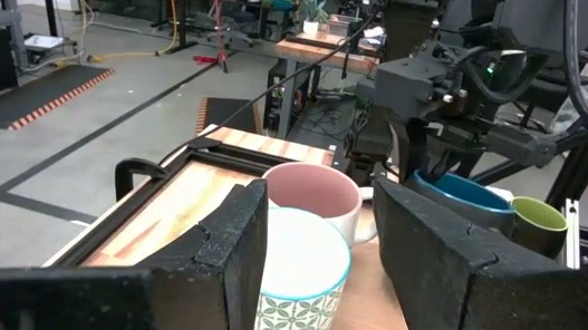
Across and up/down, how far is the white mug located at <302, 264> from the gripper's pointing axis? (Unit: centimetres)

Left by 0.1 cm and down by 10.5 cm.

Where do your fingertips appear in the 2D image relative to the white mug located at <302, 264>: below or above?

Above.

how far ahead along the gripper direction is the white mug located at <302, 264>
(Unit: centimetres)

9.3 cm.

